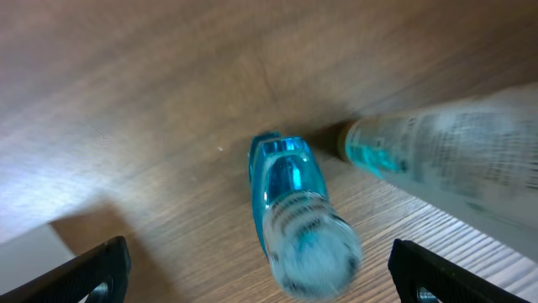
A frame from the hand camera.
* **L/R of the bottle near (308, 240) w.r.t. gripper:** right
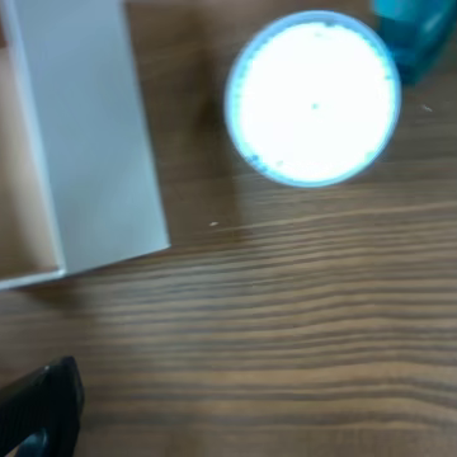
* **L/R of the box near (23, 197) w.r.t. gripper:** left
